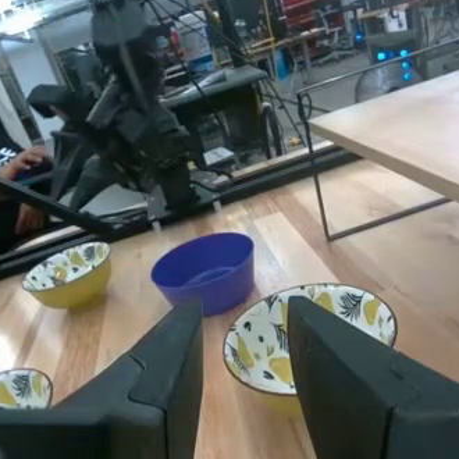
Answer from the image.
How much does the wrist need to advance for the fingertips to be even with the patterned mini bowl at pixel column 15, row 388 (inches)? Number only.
8.3

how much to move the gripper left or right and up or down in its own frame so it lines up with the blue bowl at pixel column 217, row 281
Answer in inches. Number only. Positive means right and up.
0.2, -5.8

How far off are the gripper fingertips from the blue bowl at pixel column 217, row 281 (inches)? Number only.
13.5

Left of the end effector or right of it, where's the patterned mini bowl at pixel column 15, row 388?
left

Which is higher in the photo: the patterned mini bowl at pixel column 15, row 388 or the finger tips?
the finger tips

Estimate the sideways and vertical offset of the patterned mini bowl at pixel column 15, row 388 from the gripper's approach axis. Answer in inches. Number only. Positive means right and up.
-6.6, -7.9

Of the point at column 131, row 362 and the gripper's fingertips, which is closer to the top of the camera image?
the gripper's fingertips

